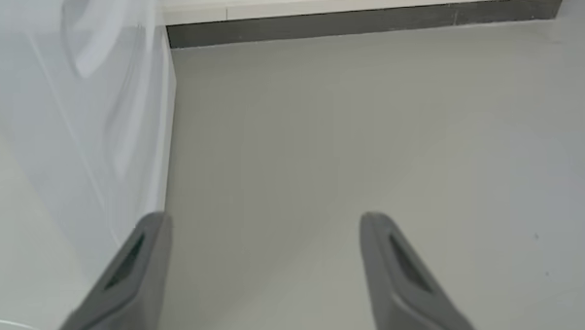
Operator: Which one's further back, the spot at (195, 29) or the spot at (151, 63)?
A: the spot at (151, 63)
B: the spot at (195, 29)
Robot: B
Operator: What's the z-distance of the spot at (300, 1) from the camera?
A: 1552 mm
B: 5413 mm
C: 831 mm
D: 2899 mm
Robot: C
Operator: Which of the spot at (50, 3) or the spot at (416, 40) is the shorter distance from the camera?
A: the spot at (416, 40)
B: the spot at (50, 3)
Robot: B
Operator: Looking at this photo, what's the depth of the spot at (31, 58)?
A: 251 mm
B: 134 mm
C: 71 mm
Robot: A
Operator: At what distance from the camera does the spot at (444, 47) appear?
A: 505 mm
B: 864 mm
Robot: B
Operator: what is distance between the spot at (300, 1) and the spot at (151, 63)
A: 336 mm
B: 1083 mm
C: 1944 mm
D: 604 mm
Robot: A
